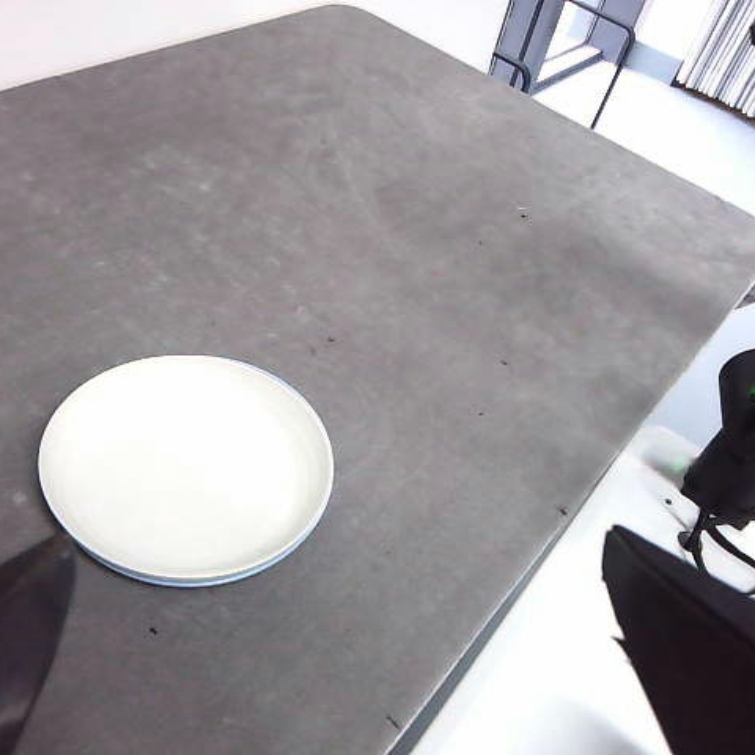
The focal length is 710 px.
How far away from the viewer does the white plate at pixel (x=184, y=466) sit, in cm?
About 53.5cm.

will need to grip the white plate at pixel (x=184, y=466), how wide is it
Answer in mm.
Roughly 210mm.

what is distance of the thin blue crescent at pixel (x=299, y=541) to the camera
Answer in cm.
Roughly 50.6cm from the viewpoint.

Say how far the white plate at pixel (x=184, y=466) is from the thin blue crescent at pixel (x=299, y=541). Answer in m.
It comes to 0.105m.

